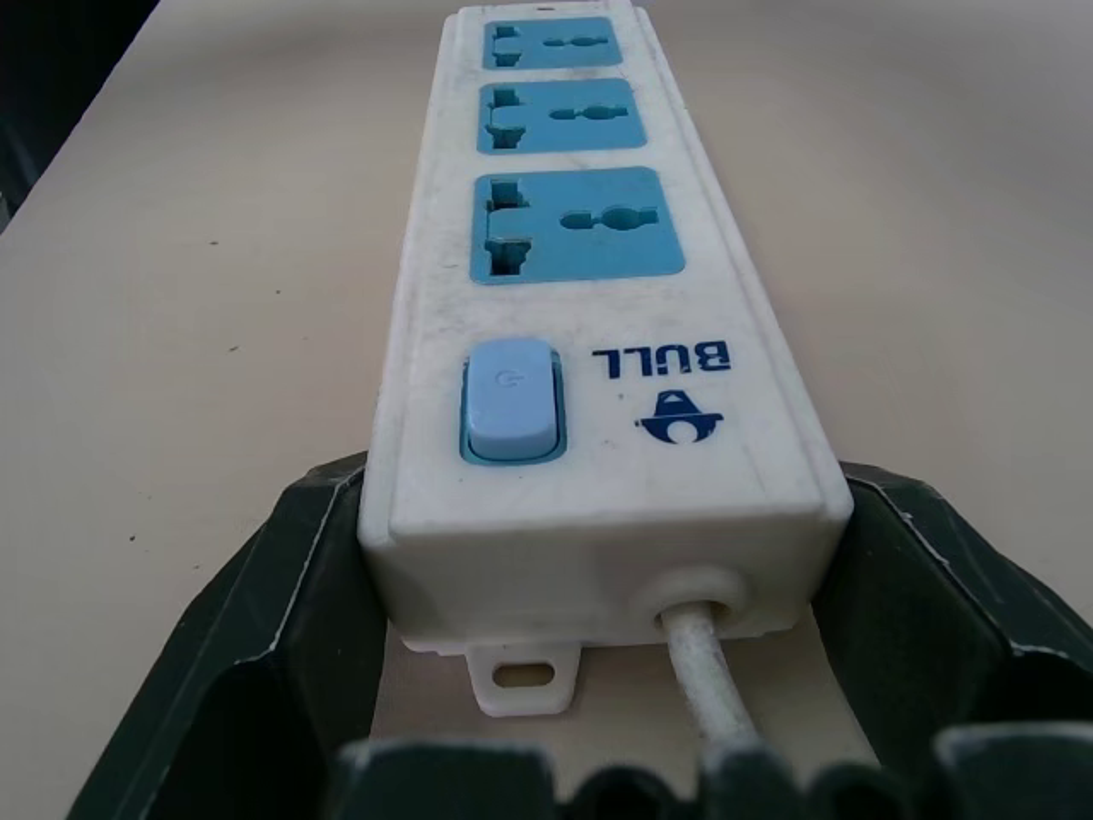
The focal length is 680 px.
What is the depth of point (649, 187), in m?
0.12
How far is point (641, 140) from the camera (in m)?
0.13
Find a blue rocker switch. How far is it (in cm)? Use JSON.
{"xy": [509, 405], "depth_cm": 7.9}
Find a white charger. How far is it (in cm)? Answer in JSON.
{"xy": [602, 456], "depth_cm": 7.7}
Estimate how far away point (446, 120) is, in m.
0.14
